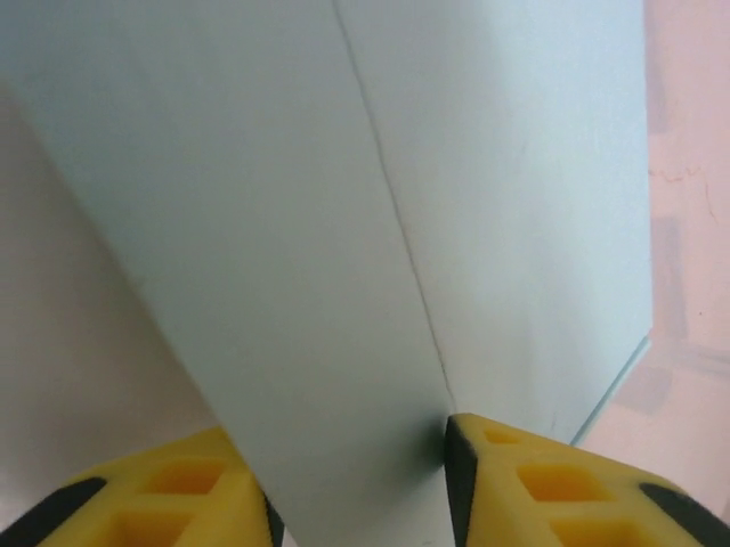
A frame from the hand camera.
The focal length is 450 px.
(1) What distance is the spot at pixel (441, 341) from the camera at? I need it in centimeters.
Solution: ~10 centimeters
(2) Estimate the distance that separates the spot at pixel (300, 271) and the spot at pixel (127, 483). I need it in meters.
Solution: ~0.04 meters
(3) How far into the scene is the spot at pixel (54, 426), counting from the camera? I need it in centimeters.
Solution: ~9 centimeters
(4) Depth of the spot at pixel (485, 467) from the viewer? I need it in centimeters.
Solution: ~7 centimeters
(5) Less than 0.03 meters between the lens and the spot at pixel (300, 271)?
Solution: no
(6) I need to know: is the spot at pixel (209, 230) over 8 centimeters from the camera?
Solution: no
